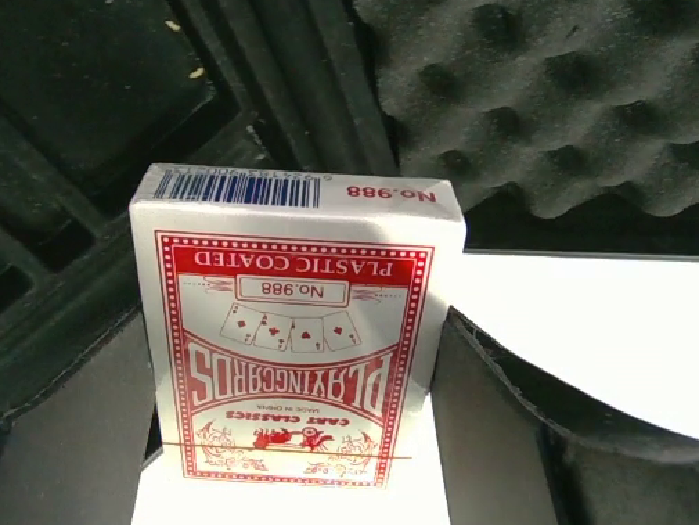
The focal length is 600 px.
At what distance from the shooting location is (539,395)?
8.7 centimetres

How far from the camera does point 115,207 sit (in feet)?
0.724

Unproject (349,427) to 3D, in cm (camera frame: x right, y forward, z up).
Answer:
(0.0, 14.8, -4.0)

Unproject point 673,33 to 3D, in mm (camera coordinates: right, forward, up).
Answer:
(105, 196, 74)

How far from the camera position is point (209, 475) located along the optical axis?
15.9 cm

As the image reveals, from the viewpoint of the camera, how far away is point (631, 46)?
0.202 metres

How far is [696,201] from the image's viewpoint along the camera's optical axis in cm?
26.8

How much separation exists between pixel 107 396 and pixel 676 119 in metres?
0.219

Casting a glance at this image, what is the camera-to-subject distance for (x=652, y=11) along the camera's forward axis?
193 mm

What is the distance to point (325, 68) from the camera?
196 millimetres

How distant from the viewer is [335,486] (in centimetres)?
16.1

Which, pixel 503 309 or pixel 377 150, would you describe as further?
pixel 503 309

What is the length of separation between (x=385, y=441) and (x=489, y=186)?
0.157 meters

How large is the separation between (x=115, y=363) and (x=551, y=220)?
0.768 feet

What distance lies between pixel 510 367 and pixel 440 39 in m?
0.148

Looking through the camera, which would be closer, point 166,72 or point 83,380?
point 83,380

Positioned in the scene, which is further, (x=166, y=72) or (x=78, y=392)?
(x=166, y=72)
